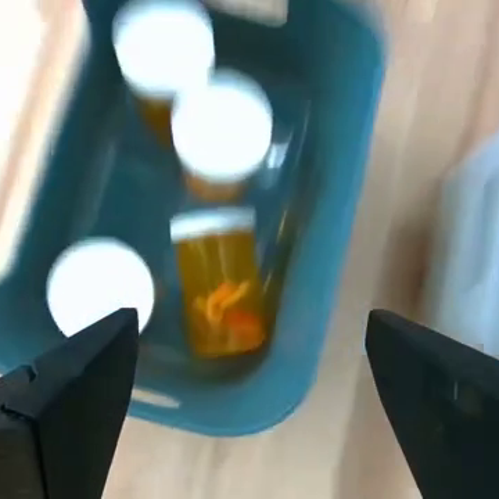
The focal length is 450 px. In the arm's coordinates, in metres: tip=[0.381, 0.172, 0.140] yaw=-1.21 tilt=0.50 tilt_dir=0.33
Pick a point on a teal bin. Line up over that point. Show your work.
Teal bin: pixel (111, 193)
Where the gripper would land: (237, 326)
Gap right in the picture ≈ -0.071 m
Gap up in the picture ≈ 0.075 m
Picture right, in the arm's axes = (cos(yaw), sin(yaw)) = (cos(-1.21), sin(-1.21)) = (0.353, -0.936)
Picture up, in the arm's axes = (-sin(yaw), cos(yaw)) = (0.936, 0.353)
Move = gap right × picture right + gap up × picture up = -0.071 × (0.353, -0.936) + 0.075 × (0.936, 0.353) = (0.045, 0.093) m
Goal = tip + move = (0.381, 0.172) + (0.045, 0.093) = (0.426, 0.265) m
Length of the move = √(0.045² + 0.093²) = 0.103 m
Lined up already (within 0.02 m)? 0.103 ≥ 0.02, so no
